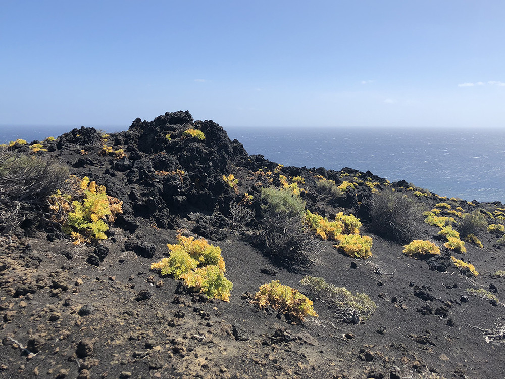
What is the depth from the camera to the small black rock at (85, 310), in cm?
409.4
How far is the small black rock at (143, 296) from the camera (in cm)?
503.1
